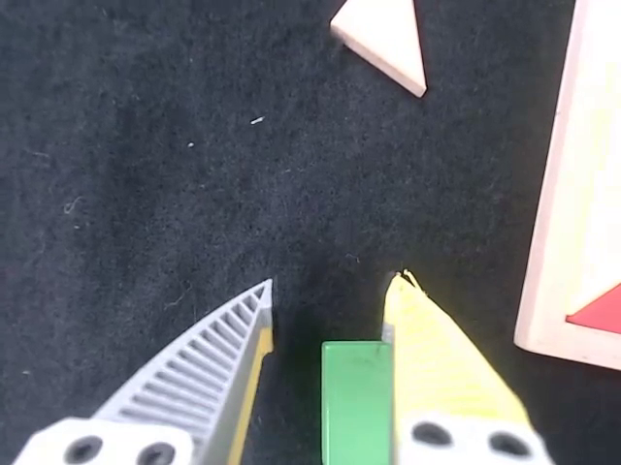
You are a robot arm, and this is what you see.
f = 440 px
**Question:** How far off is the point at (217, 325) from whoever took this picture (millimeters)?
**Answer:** Around 109 millimeters.

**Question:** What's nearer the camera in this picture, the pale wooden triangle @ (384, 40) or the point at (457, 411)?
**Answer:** The point at (457, 411).

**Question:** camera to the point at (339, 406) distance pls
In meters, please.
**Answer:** Around 0.125 meters.

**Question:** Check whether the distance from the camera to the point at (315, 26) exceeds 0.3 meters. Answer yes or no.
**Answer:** No.

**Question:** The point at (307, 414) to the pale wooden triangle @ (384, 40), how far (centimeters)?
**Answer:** Around 11.4 centimeters.

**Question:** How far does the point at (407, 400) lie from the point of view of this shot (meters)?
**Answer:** Around 0.081 meters.

